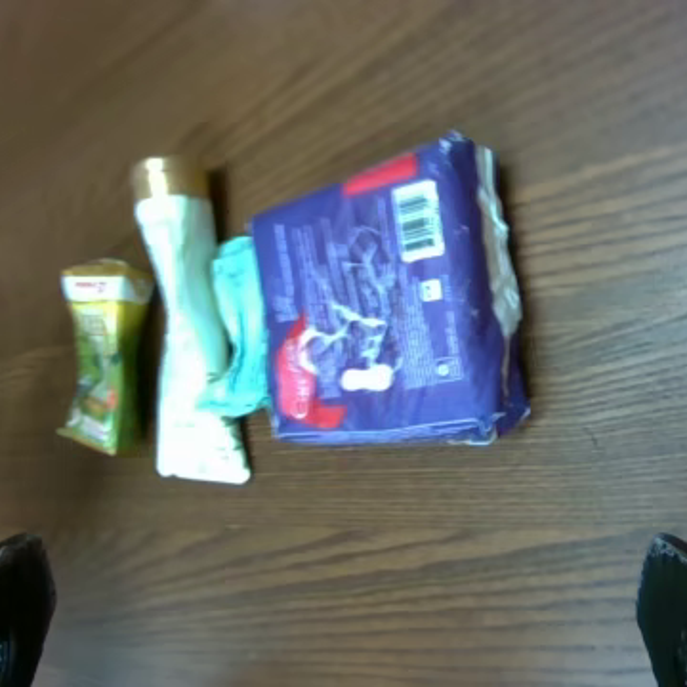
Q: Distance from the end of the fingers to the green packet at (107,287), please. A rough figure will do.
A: around 0.37 meters
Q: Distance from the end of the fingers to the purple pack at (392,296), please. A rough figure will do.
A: around 0.19 meters
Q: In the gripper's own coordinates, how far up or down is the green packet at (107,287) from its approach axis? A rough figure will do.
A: down by 0.07 meters
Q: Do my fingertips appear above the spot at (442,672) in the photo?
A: yes
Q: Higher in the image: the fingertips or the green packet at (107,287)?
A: the green packet at (107,287)
